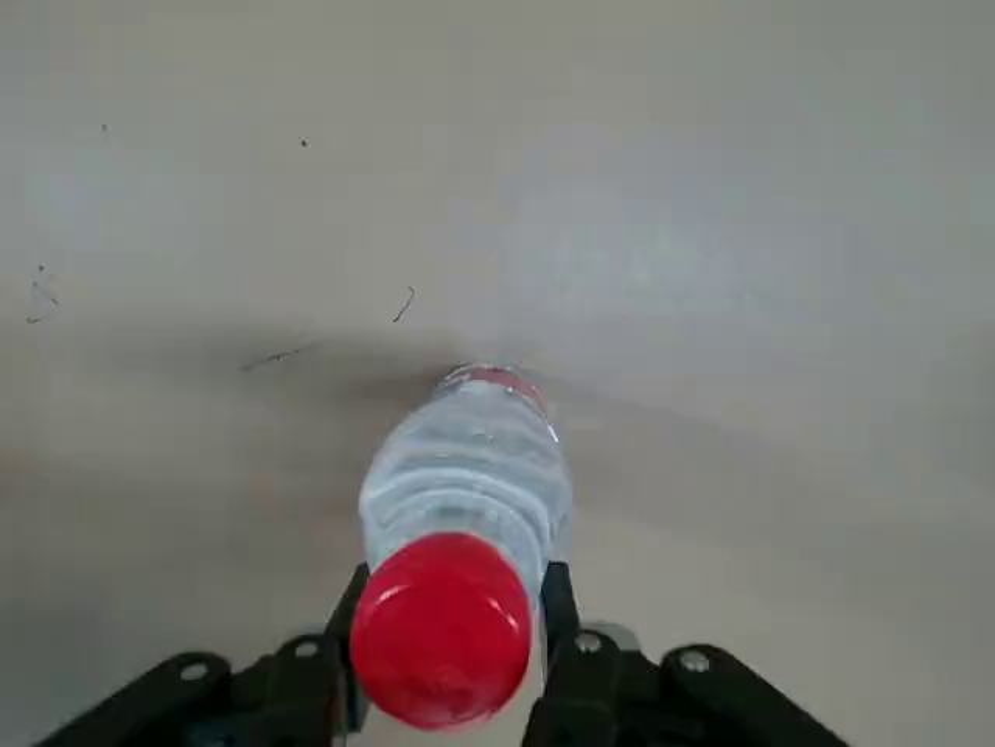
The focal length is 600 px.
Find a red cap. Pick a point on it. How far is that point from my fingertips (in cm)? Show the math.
Where the fingertips would meet: pixel (466, 587), depth ≈ 15.6 cm
Red cap: pixel (440, 641), depth ≈ 11.5 cm
Forward = object depth - fingertip depth = 11.5 - 15.6 = -4.1 cm
Right of the fingertips ≈ -0.3 cm
Down from the fingertips ≈ -0.4 cm
Total distance = √(forward² + right² + down²) = √((-4.1)² + (-0.3)² + (-0.4)²) = 4.1 cm
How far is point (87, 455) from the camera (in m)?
0.323
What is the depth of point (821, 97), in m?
0.296
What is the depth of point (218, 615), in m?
0.333
